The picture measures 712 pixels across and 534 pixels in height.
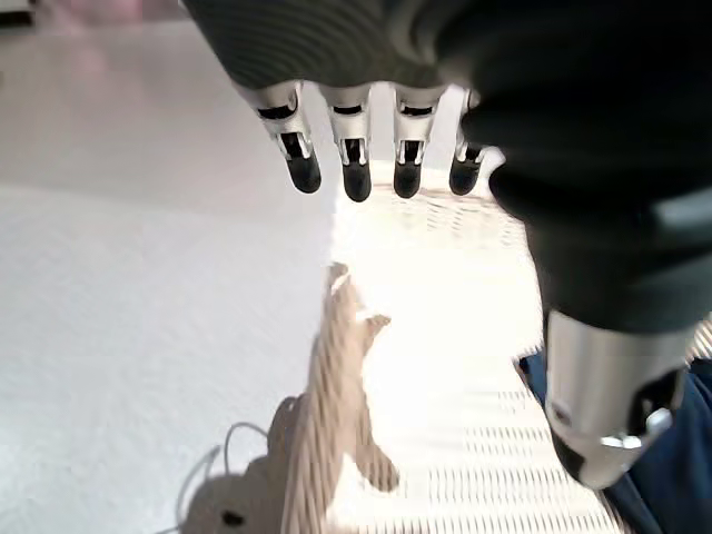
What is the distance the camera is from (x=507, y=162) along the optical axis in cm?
6.1

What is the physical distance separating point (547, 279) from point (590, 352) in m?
0.017

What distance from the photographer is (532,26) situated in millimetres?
44

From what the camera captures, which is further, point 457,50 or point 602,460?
point 602,460

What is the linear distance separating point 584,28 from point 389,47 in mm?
33

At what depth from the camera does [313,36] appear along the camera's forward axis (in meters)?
0.063

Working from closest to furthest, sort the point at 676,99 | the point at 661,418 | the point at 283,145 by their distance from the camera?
the point at 676,99 < the point at 661,418 < the point at 283,145

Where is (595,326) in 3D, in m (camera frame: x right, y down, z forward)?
(0.042, 0.007, 0.064)

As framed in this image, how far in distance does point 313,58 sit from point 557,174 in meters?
0.050

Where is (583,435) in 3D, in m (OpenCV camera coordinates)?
(0.052, 0.035, 0.082)

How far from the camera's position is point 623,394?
7.0 cm

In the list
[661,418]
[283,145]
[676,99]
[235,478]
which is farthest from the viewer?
[235,478]

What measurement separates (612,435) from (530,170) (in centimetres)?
6.4

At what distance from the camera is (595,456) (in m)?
0.085

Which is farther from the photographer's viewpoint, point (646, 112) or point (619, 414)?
point (619, 414)

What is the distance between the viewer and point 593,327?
64 millimetres

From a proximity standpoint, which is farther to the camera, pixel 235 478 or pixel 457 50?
pixel 235 478

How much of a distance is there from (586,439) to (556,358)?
24mm

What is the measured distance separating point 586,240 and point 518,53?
0.095 feet

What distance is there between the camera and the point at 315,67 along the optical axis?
2.75 inches

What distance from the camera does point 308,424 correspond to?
17.5 cm

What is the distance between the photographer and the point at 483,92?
0.181 ft

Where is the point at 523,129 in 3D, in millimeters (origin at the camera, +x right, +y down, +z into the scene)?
(24, -24, 52)
